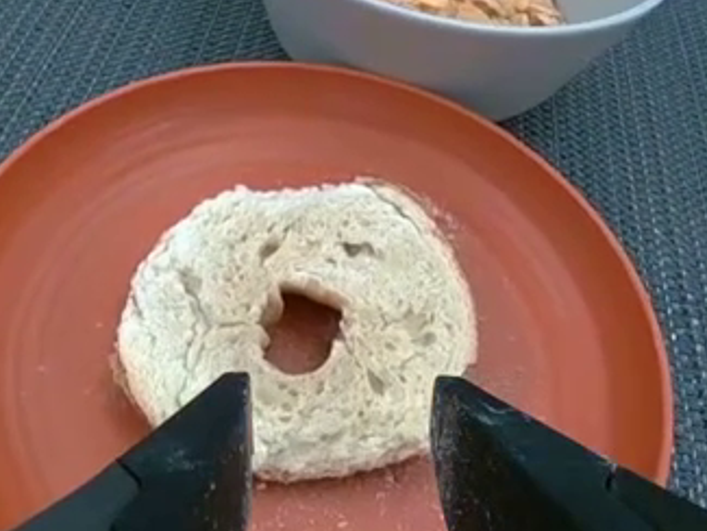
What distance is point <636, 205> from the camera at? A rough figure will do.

About 29 centimetres from the camera.

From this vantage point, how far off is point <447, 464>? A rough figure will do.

Somewhere near 10 centimetres.

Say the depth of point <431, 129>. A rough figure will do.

Around 27 centimetres.

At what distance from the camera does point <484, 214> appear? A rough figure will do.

Close to 26 centimetres.

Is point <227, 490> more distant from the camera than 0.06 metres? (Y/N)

Y

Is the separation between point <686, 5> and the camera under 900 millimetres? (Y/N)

Y

